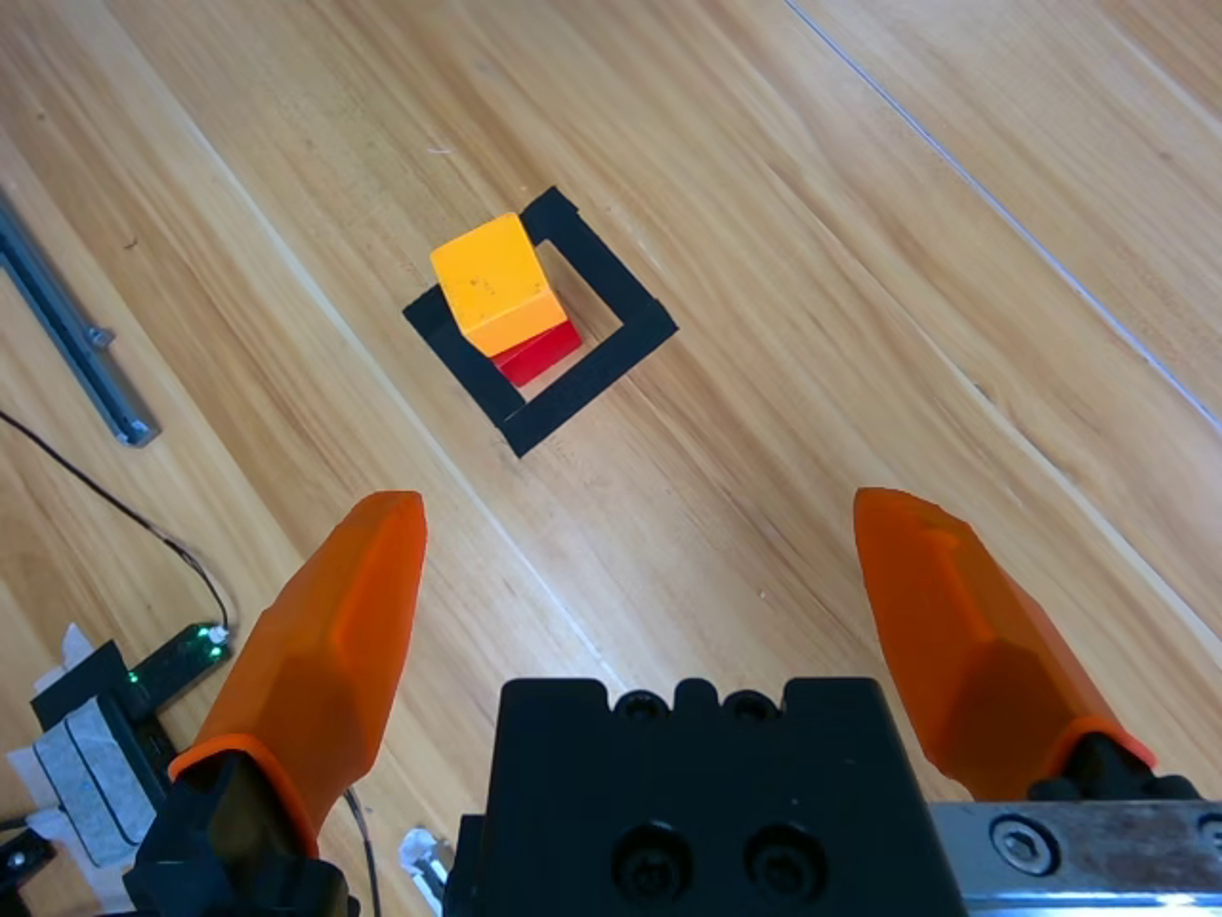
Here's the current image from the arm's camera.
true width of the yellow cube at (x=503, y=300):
4.0 cm
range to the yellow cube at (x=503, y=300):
30.0 cm
